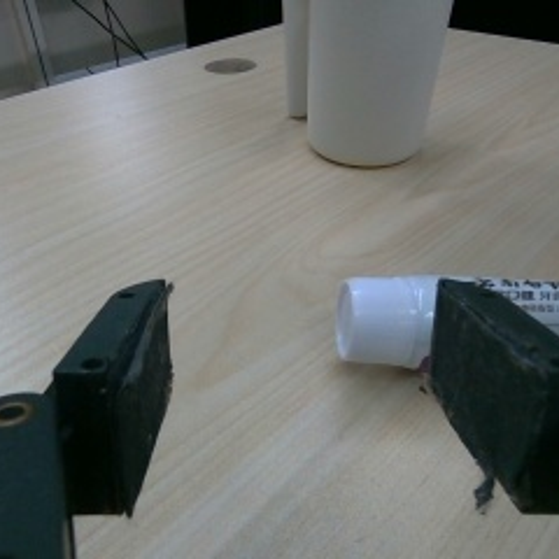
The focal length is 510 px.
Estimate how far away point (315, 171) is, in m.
0.293
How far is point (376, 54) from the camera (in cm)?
24.8
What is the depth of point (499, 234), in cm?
23.6
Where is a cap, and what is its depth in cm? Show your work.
Location: (383, 317)
Opposite edges: (380, 362), (388, 278)
Size in the image = sqrt((388 - 380)^2 + (362 - 278)^2) = 84 px
Real size ≈ 2.7 cm
Depth = focal length * real size / size in the image = 510 * 2.7 / 84 = 16.4 cm
